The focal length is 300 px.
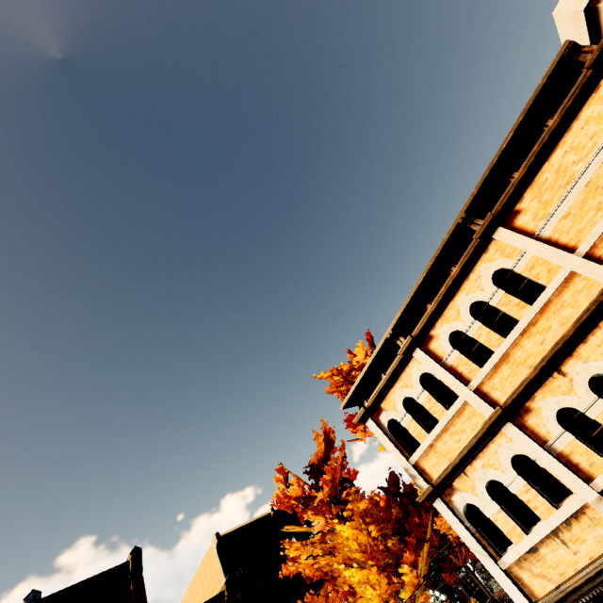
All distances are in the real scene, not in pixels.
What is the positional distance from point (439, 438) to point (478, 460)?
3.37 feet

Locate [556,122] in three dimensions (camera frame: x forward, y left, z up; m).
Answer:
(6.93, -5.86, 4.10)

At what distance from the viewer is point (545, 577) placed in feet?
21.9

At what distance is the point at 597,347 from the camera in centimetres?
629

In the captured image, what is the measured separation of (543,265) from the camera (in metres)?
7.07

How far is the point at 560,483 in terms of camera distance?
6.71 m

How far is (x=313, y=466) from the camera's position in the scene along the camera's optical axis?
37.6 feet

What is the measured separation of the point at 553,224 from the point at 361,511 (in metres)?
9.38

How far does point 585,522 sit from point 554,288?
16.1 feet

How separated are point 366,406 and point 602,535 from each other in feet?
19.1

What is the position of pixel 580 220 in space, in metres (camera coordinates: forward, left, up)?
(6.63, -6.14, 1.77)

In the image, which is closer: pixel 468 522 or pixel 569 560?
pixel 569 560

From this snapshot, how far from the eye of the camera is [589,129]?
21.7 feet

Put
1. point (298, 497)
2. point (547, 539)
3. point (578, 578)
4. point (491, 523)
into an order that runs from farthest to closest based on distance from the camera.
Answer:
point (298, 497), point (491, 523), point (547, 539), point (578, 578)

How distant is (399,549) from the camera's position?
8523 millimetres

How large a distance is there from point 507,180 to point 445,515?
902 cm

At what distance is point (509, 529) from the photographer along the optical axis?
7207mm

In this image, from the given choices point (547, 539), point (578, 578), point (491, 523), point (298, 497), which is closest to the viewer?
point (578, 578)

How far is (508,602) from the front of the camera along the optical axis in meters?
22.9

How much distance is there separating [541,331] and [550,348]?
0.47 meters

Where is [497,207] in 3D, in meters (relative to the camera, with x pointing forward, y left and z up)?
(7.68, -5.00, 2.39)

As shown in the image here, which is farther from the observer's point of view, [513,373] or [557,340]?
[513,373]
